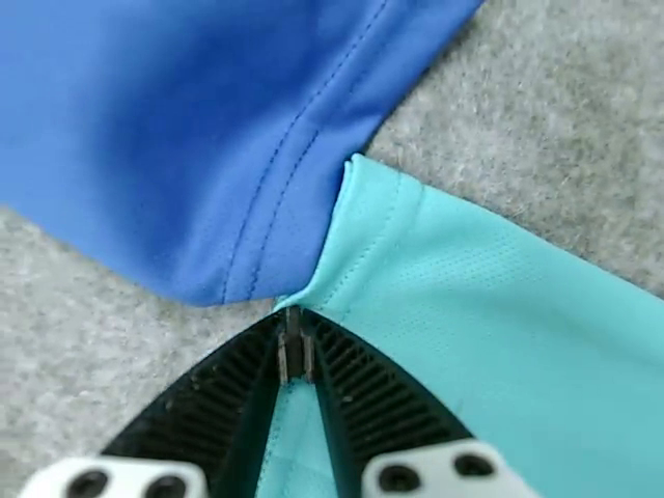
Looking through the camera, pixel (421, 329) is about 12.9 cm away.
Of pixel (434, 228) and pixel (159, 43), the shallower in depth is pixel (159, 43).
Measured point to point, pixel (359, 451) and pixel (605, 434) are 9.3 cm apart.
